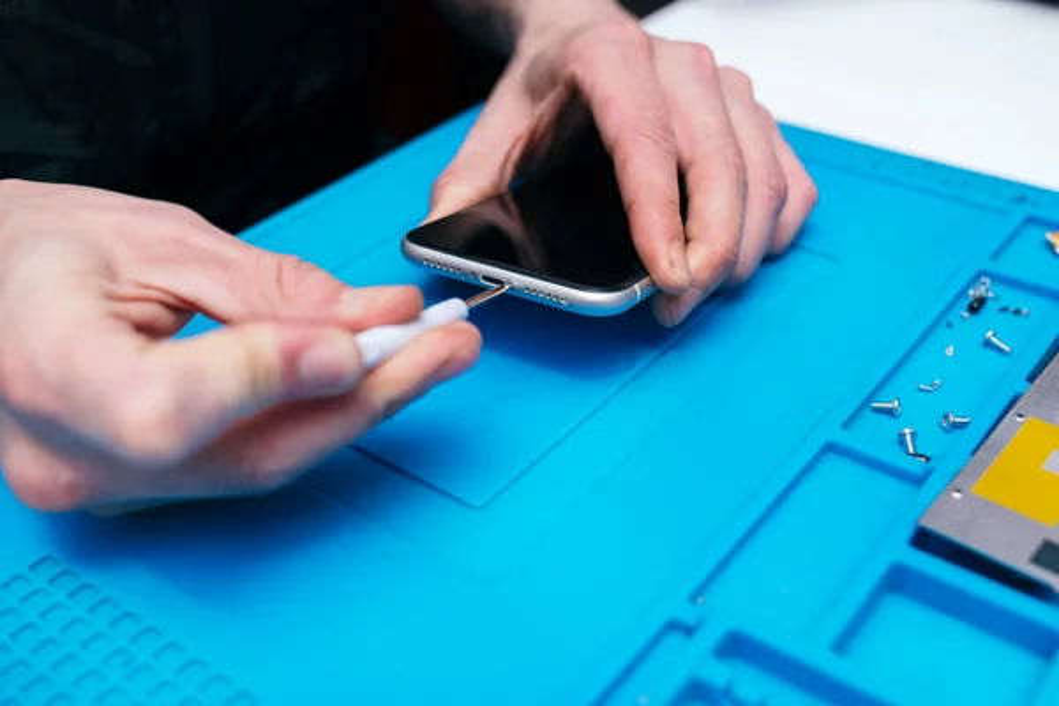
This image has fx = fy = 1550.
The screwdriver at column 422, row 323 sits 38.9 centimeters from the camera.
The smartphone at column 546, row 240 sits 45.2 centimeters from the camera.
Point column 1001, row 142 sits 55.8 centimeters from the camera.
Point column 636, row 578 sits 37.5 centimeters from the camera.
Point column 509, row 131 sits 52.4 centimeters from the camera.
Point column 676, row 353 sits 44.9 centimeters from the camera.
